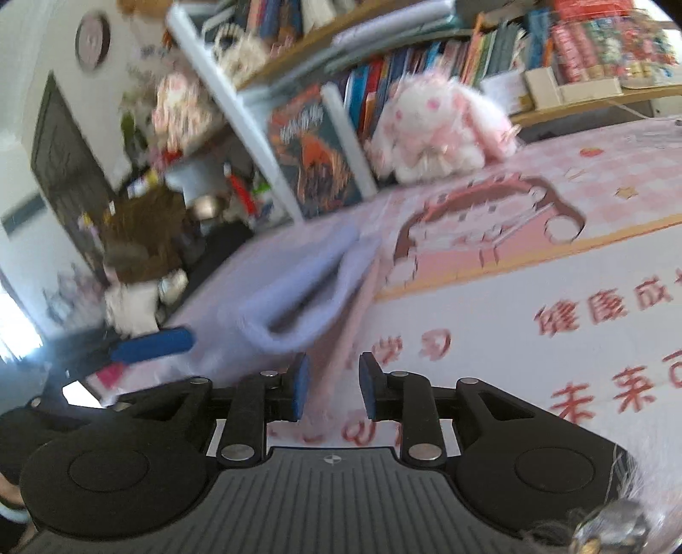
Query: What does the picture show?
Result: A black two-jawed gripper faces a folded lavender-grey cloth on a printed tabletop, with a plush toy and bookshelves behind.
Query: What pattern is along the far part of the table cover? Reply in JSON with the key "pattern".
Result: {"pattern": "pink and white checks"}
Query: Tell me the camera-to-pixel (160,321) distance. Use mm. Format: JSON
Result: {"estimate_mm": 612}
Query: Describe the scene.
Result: A black gripper is held over a table with a pink and white cover printed with a cartoon girl and red characters. A folded lavender-grey cloth lies on the table, with a pale pink and white plush toy further back. Behind them are shelves of books, and the room on the left is cluttered and blurry.
